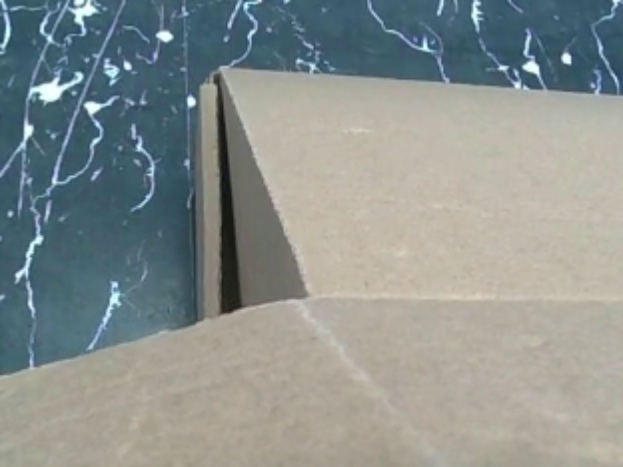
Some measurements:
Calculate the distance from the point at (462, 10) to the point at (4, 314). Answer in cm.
25.1
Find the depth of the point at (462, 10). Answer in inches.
15.1
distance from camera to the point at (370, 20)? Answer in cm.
36.9
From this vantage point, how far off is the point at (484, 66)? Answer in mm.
368
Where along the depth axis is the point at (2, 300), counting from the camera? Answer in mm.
270
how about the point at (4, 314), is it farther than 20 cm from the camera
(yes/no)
Yes
